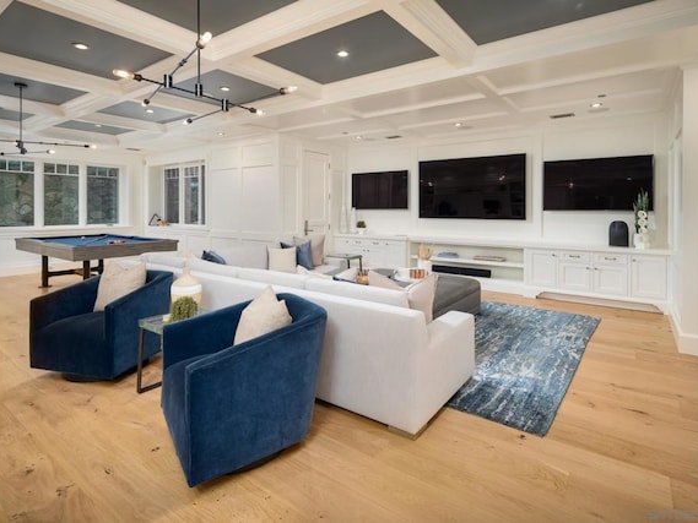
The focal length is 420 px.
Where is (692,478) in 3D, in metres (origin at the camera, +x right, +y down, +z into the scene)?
(1.64, 1.04, 2.01)

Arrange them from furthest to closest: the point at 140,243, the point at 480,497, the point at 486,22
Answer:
the point at 140,243 > the point at 486,22 > the point at 480,497

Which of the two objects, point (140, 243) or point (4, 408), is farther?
point (140, 243)

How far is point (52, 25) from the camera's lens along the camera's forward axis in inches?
140

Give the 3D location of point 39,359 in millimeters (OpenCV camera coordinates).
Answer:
(-2249, 715, 3062)

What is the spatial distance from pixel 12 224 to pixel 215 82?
605 centimetres

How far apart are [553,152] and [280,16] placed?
4.57 m

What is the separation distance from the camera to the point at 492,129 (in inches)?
256

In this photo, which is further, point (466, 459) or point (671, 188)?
point (671, 188)

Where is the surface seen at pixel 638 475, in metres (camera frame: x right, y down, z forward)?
(1.40, 1.03, 2.02)

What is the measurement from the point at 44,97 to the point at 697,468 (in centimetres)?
779

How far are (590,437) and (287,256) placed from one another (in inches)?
149

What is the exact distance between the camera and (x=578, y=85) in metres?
4.32

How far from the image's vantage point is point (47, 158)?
8.45 m

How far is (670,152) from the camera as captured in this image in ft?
16.7

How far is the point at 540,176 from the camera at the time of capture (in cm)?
628

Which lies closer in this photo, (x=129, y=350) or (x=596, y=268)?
(x=129, y=350)

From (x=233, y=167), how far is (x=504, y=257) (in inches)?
198

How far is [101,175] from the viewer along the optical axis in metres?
9.46

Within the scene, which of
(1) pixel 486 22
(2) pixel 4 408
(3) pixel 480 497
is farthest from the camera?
(1) pixel 486 22

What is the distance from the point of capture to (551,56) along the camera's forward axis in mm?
3529

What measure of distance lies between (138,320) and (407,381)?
2.05m

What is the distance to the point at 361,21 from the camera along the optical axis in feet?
11.1
